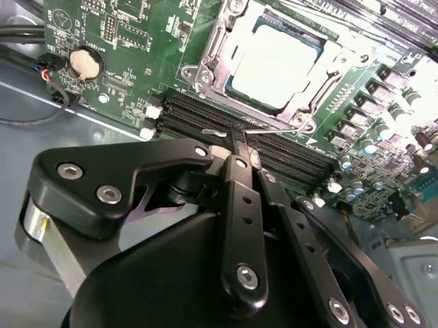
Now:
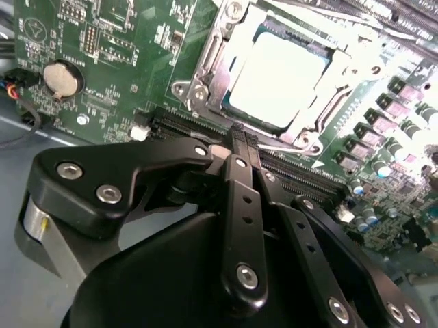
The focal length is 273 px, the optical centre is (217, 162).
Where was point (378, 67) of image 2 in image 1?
[366, 56]
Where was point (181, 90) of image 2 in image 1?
[189, 74]
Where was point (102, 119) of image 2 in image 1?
[120, 98]
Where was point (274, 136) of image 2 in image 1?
[272, 116]
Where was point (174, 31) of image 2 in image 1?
[183, 22]
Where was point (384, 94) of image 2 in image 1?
[373, 80]
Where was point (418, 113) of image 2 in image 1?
[403, 96]
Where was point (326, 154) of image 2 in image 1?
[318, 133]
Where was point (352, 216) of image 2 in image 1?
[340, 188]
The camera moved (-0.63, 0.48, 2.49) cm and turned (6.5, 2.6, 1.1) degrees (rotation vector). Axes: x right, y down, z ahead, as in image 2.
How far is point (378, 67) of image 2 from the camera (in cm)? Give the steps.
In image 1: (366, 56)
Lens distortion: small
Corrected for the turn = (366, 56) rotated by (-6.5, -2.6, -1.1) degrees = (344, 90)
Parallax in x = 344 - 378 = -34 px
Pixels from centre = 344 - 217 = 127 px
Depth = (focal length * move right - pixels from centre * move ahead) / parallax = (273 * (-0.63) - 127 * 2.49) / (-34) = (-171.99 - 316.23) / (-34) = -488.22 / (-34) = 14.4 cm
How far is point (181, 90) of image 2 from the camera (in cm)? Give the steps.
In image 1: (189, 74)
Lens distortion: small
Corrected for the turn = (189, 74) rotated by (-6.5, -2.6, -1.1) degrees = (176, 107)
Parallax in y = 107 - 90 = 17 px
Pixels from centre = 107 - 162 = -55 px
Depth = (focal length * move down - pixels from centre * move ahead) / parallax = (273 * 0.48 - (-55) * 2.49) / 17 = (131.04 - (-136.95)) / 17 = 267.99 / 17 = 15.8 cm
